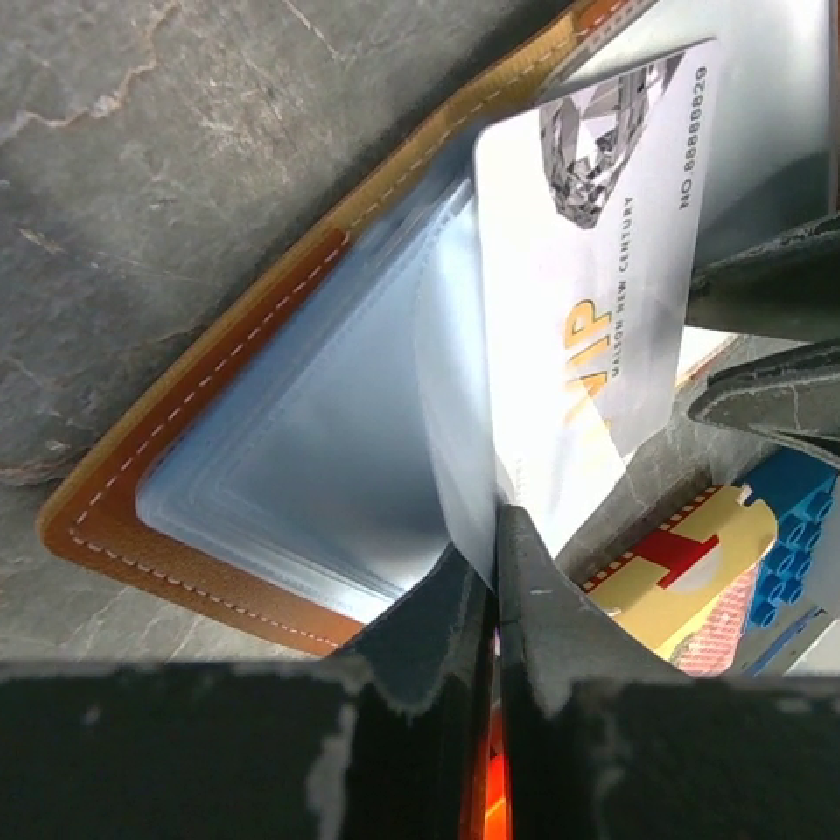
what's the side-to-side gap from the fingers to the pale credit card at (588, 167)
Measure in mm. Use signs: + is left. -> -16
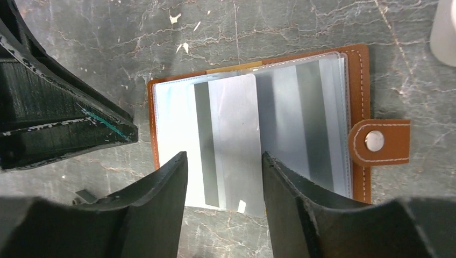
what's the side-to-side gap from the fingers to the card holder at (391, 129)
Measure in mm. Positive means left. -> -81
